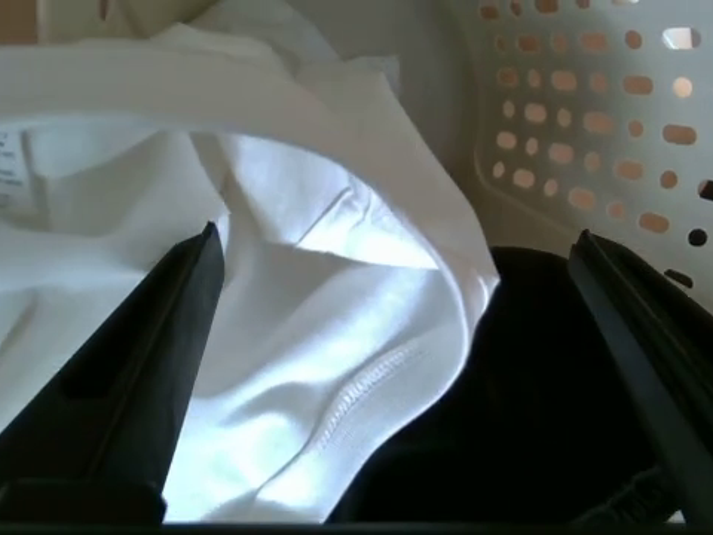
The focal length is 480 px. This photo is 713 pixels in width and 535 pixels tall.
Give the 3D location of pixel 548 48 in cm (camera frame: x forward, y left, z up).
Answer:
(39.9, -16.0, 18.2)

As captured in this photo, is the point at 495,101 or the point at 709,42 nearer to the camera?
the point at 709,42

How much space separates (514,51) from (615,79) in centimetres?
9.9

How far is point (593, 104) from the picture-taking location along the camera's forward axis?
1.286ft

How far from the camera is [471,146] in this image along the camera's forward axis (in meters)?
0.51

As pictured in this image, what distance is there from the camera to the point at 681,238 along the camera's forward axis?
1.161 ft

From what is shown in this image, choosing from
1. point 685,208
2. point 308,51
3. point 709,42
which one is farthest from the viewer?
point 308,51

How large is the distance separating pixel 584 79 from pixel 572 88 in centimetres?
1.4

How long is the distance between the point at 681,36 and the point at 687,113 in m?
0.05

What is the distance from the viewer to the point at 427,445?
23.3 centimetres

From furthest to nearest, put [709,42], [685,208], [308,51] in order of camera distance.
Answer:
[308,51], [685,208], [709,42]

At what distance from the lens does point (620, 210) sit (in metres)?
0.39

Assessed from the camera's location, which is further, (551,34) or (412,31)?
(412,31)

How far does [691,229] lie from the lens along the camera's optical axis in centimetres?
34.9

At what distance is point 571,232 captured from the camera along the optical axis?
1.389 ft

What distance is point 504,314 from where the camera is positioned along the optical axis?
285mm

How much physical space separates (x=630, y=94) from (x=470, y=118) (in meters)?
0.17

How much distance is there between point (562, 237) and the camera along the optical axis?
1.402 ft

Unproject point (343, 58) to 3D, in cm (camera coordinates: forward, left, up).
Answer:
(46.9, 1.2, 20.2)

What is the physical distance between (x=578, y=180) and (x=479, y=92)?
0.14 meters

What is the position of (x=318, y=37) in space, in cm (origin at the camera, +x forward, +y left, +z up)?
(45.3, 3.5, 21.4)

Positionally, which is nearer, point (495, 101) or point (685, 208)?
point (685, 208)

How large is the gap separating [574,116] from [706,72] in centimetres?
11.1
